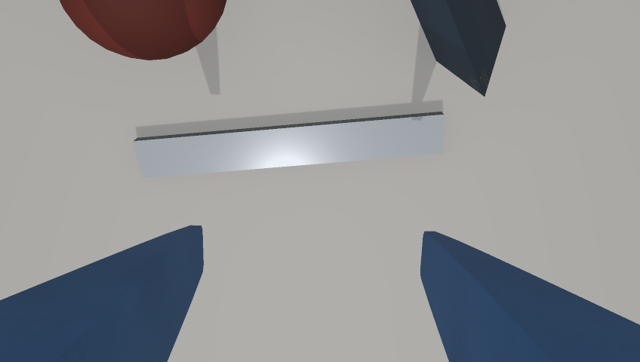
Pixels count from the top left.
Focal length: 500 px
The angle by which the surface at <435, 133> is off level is 0°.
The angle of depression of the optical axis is 68°.
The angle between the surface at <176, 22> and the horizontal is 50°.
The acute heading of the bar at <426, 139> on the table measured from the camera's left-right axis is 5°.
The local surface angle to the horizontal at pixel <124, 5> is 23°.
